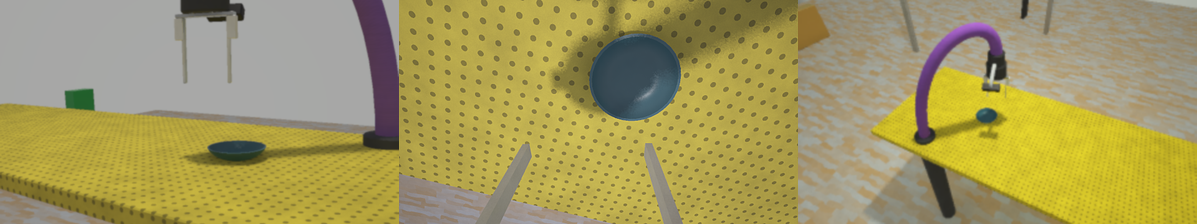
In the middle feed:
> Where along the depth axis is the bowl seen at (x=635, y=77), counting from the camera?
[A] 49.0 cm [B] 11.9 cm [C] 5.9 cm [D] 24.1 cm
D
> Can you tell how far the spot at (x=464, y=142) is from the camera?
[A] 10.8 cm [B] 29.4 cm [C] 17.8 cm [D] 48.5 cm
B
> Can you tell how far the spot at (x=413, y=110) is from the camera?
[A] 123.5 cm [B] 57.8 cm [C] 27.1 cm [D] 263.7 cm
C
